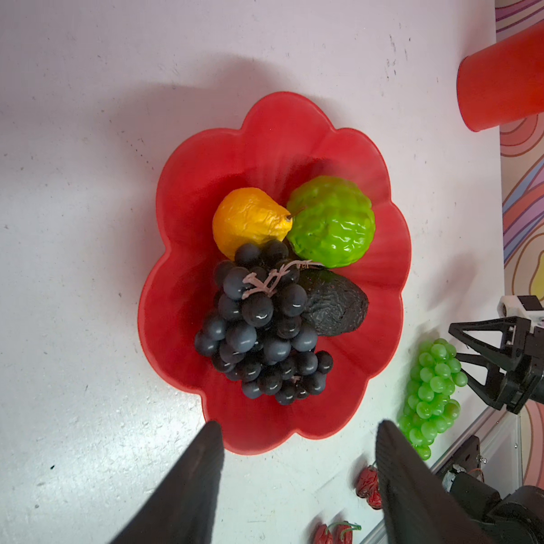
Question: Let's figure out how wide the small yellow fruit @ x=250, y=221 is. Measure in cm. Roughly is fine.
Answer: 5 centimeters

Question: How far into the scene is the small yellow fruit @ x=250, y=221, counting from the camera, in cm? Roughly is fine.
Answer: 20 centimeters

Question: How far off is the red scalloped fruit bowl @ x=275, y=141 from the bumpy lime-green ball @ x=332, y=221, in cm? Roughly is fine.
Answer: 7 centimeters

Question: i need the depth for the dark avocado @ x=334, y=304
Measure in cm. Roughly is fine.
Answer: 24 centimeters

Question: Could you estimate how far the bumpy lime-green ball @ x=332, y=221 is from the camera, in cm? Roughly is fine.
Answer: 23 centimeters

